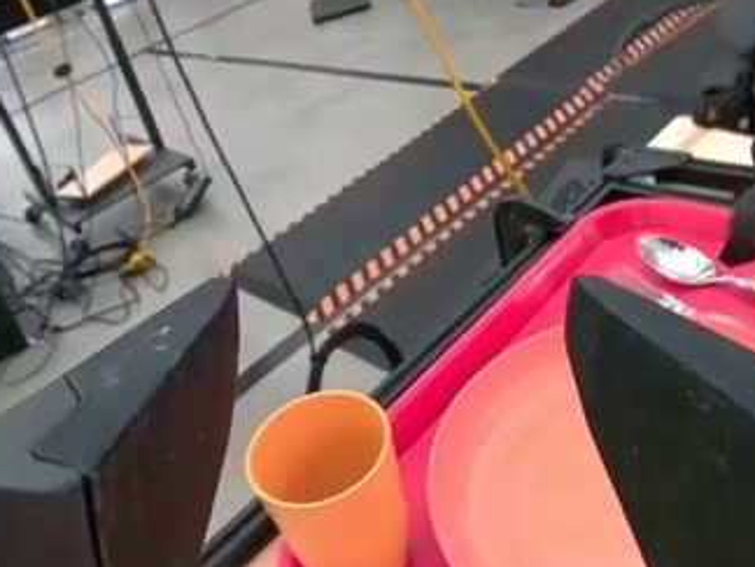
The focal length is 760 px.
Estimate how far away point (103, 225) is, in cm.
285.2
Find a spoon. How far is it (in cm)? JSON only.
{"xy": [681, 264], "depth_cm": 57.6}
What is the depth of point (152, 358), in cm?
7.7
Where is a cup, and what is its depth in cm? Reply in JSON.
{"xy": [320, 458], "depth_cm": 42.4}
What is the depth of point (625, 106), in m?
2.571
